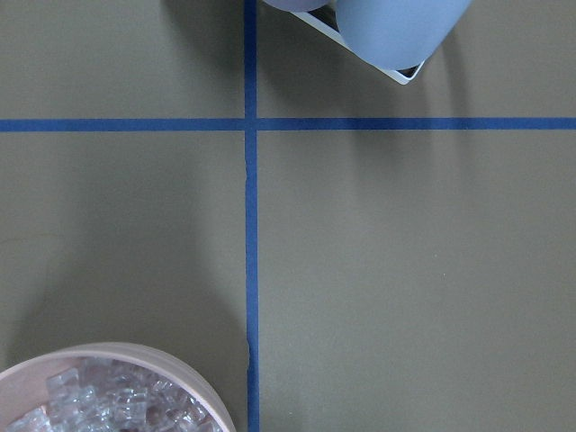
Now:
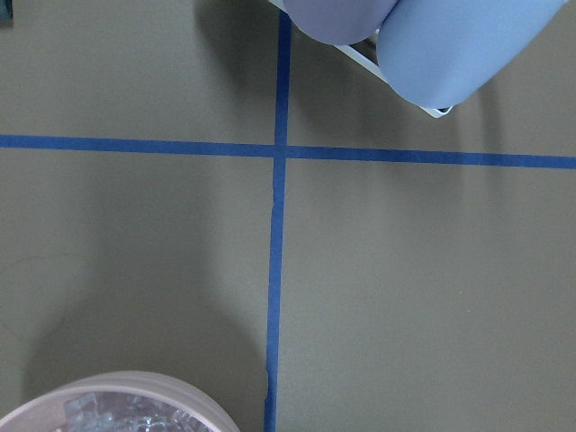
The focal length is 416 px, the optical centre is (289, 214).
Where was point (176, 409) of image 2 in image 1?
[159, 379]
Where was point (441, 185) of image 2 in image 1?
[412, 151]
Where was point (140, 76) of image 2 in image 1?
[110, 56]
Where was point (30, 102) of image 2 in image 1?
[3, 86]
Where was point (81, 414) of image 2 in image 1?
[63, 389]
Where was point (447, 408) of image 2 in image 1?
[428, 372]
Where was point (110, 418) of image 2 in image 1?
[91, 392]
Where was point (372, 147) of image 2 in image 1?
[341, 116]
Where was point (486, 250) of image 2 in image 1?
[460, 214]
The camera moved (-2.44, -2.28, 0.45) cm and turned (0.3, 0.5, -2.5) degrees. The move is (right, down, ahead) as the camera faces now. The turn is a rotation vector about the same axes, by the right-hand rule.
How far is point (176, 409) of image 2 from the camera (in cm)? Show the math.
Same point in image 1: (159, 379)
Lens distortion: small
Corrected for the turn = (159, 379) rotated by (-0.3, -0.5, 2.5) degrees = (148, 376)
Shift in y = 376 − 409 = -33 px
Pixels from centre = 376 − 214 = 162 px
Depth = (focal length × move down − pixels from centre × move ahead) / shift = (416 × (-2.28) − 162 × 0.45) / (-33) = (-948.48 − 72.9) / (-33) = -1021.38 / (-33) = 31.0 cm
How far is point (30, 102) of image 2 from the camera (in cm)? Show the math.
Same point in image 1: (3, 86)
Lens distortion: small
Corrected for the turn = (3, 86) rotated by (-0.3, -0.5, 2.5) degrees = (4, 75)
Shift in y = 75 − 102 = -27 px
Pixels from centre = 75 − 214 = -139 px
Depth = (focal length × move down − pixels from centre × move ahead) / shift = (416 × (-2.28) − (-139) × 0.45) / (-27) = (-948.48 − (-62.55)) / (-27) = -885.93 / (-27) = 32.8 cm
